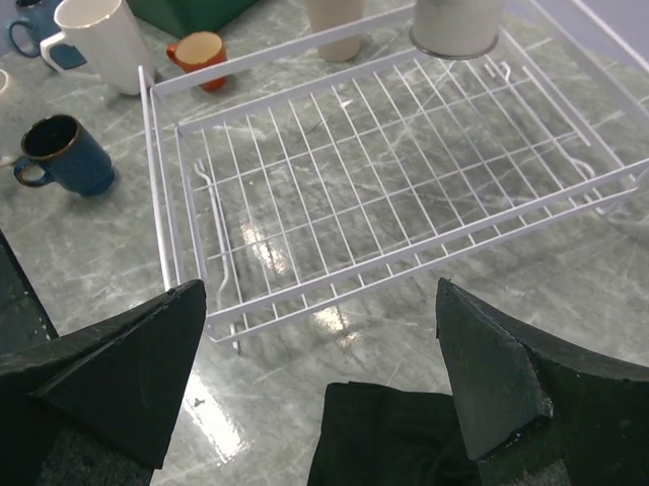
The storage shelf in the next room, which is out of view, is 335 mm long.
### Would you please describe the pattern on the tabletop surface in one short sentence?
The surface has a grey, marble-like pattern with pale veins.

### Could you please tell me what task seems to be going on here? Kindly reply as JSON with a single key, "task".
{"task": "arranging mugs and cups on or around a wire rack"}

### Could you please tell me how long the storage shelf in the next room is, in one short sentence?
The storage shelf in the next room is 335 mm long.

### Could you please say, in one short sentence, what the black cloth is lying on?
The black cloth is lying on the grey marbled surface.

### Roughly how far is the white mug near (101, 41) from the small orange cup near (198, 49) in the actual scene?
11.1 centimetres

